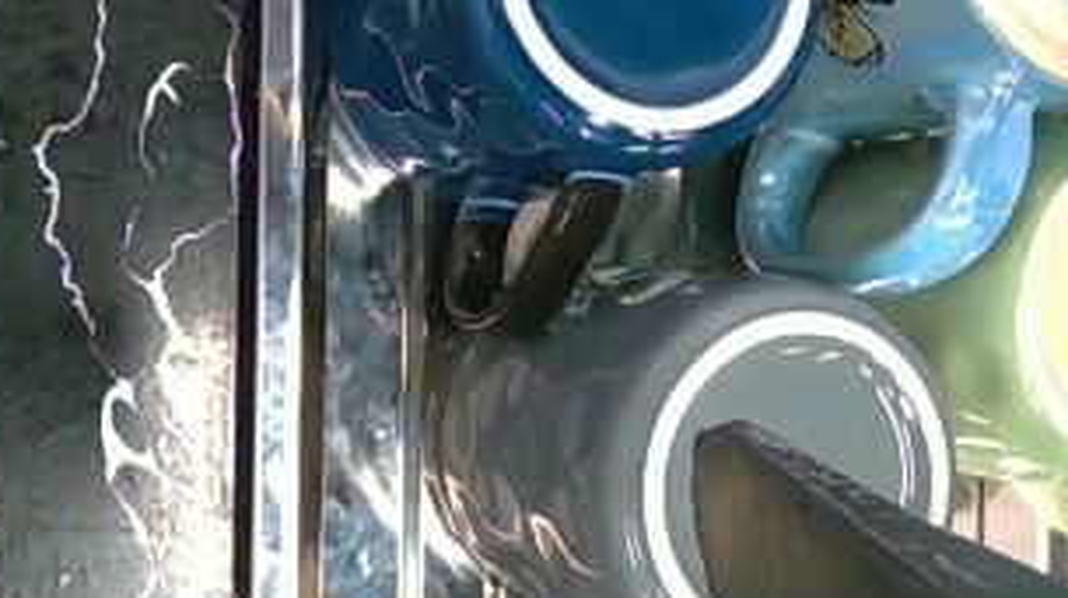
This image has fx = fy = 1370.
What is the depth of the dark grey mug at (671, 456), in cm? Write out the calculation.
Actual size ≈ 10.3 cm
Edges: (499, 574), (878, 315)
Apparent size = √((878 − 499)² + (574 − 315)²) = 459 px
Distance from the camera = focal length × actual size ÷ apparent size = 1370 × 10.3 ÷ 459 = 30.7 cm
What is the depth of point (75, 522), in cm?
31.9
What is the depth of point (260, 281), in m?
0.325
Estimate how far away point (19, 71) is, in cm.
31.6
